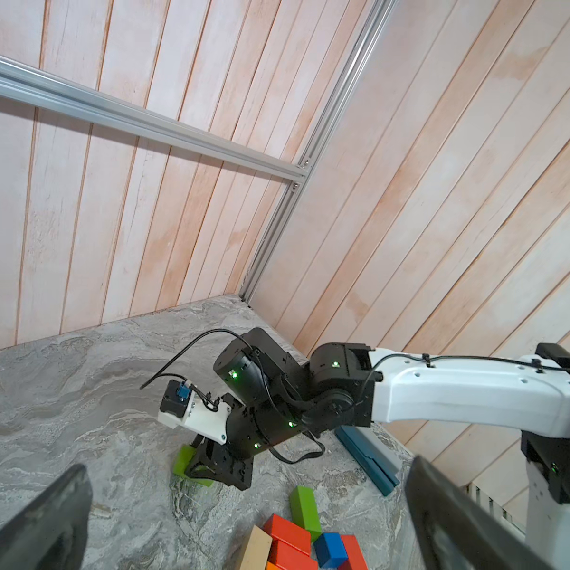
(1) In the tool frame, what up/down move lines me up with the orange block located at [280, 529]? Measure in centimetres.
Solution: down: 37.2cm
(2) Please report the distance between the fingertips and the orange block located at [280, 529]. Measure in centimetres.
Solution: 41.7cm
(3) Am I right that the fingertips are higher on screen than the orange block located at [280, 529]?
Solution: yes
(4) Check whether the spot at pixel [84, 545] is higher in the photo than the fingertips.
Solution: no
